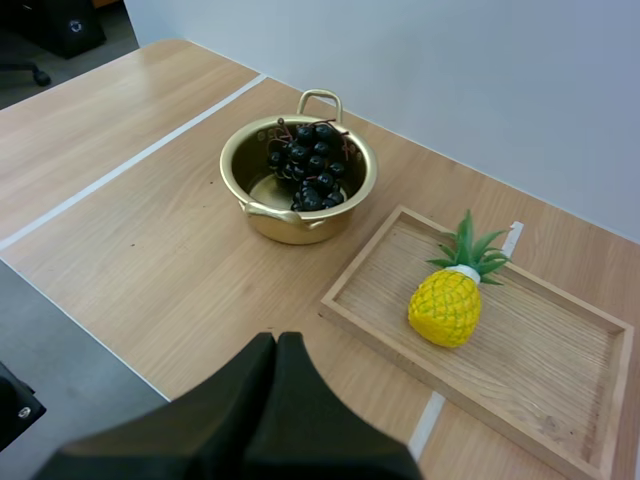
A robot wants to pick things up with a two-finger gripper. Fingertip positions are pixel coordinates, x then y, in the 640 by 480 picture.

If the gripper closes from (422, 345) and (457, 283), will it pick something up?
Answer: No

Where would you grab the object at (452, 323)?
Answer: [[424, 246], [490, 304]]

